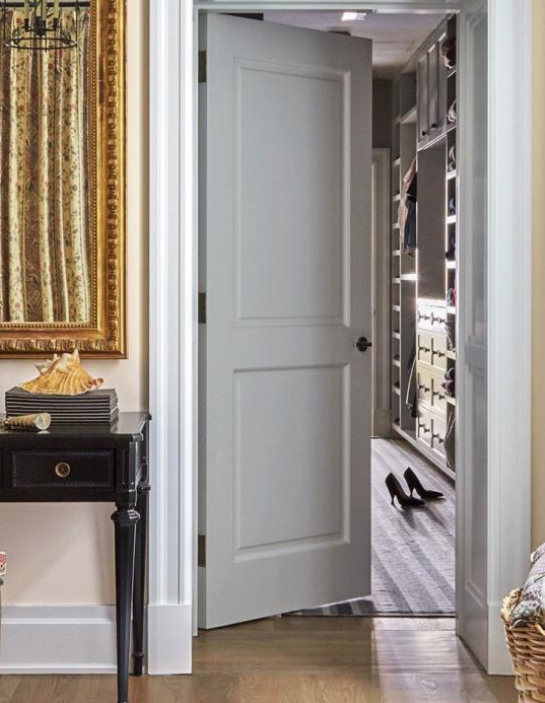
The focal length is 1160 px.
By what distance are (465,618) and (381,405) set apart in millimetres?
5720

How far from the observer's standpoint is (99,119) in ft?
11.4

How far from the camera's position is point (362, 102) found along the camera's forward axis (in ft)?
14.4

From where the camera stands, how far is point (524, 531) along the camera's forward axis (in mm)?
3578

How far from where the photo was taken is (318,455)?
4.34 meters

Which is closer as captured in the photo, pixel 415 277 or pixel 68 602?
pixel 68 602

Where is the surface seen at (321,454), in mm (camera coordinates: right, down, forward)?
(180, 385, 4348)

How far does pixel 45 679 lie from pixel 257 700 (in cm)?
65

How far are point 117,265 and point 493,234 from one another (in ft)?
3.75

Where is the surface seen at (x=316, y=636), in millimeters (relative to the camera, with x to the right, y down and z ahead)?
(146, 967, 3979)

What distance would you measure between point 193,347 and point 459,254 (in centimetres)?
98

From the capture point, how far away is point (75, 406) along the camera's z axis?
3138 millimetres

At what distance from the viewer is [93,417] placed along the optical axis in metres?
3.13

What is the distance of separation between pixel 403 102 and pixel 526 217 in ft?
18.3

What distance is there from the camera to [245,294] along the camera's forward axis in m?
4.13

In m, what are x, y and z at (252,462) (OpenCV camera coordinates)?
(-0.07, 0.40, 4.17)

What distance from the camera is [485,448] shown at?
362 centimetres

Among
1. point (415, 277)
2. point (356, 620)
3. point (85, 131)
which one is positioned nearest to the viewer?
point (85, 131)

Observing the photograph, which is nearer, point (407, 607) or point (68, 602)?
point (68, 602)

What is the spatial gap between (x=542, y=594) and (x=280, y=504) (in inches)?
77.1

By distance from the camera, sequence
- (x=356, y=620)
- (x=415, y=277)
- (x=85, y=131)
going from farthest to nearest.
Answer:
(x=415, y=277)
(x=356, y=620)
(x=85, y=131)

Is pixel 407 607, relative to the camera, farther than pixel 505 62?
Yes

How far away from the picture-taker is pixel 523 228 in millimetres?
3549
